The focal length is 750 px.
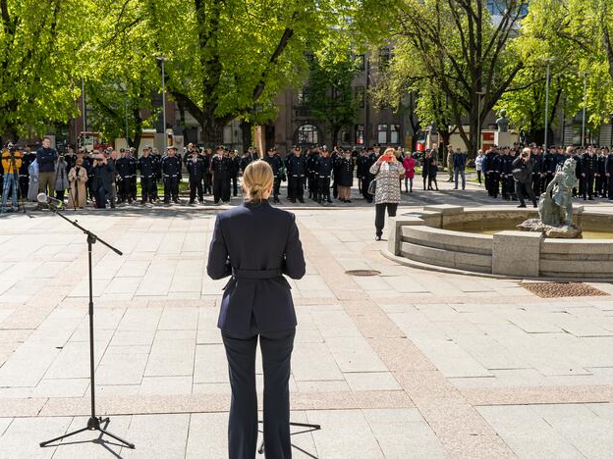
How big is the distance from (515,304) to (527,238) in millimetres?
2004

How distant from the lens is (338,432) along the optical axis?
555cm

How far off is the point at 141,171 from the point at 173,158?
1.20 metres

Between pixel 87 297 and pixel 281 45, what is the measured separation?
22.4 meters

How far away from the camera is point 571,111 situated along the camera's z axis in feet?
197

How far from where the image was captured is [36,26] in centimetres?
2614

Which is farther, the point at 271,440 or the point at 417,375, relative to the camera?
the point at 417,375

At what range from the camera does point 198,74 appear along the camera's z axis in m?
28.8

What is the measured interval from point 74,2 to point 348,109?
132 feet

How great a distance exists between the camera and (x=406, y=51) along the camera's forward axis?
145ft

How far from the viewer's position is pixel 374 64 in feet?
193

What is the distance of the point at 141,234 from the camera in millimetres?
16716

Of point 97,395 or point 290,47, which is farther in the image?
point 290,47

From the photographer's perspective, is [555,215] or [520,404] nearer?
[520,404]

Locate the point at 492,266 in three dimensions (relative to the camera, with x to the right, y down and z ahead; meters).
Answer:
(2.90, 0.57, 11.83)

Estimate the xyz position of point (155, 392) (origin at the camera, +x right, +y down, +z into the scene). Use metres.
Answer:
(-1.28, 1.39, 6.35)

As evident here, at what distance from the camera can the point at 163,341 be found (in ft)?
26.1

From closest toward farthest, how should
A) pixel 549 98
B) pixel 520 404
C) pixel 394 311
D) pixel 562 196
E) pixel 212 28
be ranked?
pixel 520 404 → pixel 394 311 → pixel 562 196 → pixel 212 28 → pixel 549 98

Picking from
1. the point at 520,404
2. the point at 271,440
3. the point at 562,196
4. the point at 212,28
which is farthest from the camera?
the point at 212,28

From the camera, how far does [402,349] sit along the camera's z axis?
25.2ft

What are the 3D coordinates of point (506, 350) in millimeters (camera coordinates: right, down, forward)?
(2020, 1227, 7684)

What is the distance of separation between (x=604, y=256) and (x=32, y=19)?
71.0ft

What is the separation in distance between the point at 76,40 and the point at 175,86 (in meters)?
4.23
